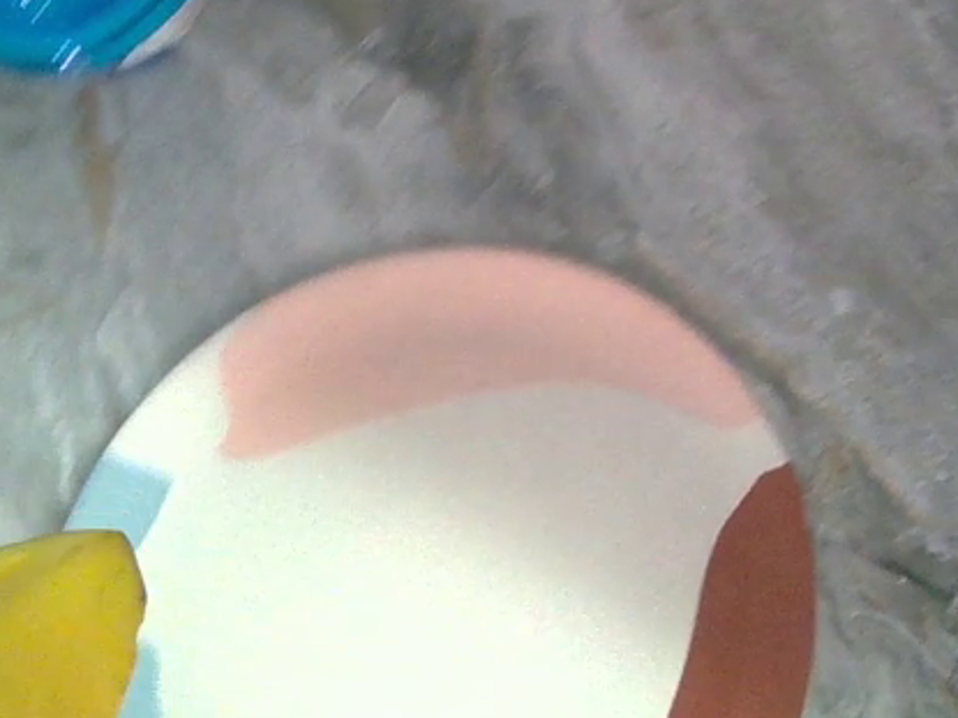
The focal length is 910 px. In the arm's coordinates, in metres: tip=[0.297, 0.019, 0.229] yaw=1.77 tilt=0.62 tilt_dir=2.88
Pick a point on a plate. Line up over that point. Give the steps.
Plate: at (462, 515)
Where the gripper would land: (392, 412)
Error right in the image ≈ 0.023 m
Error up in the image ≈ -0.035 m
Image right, in the arm's axes = (cos(yaw), sin(yaw)) = (cos(1.77), sin(1.77)) = (-0.198, 0.980)
Image up, in the arm's axes = (-sin(yaw), cos(yaw)) = (-0.980, -0.198)
Move = error right × image right + error up × image up = 0.023 × (-0.198, 0.980) + (-0.035) × (-0.980, -0.198) = (0.030, 0.029) m
Target = tip + move = (0.297, 0.019) + (0.030, 0.029) = (0.327, 0.048) m
Length of the move = √(0.030² + 0.029²) = 0.042 m
Already lined up (within 0.02 m)? 0.042 ≥ 0.02, so no
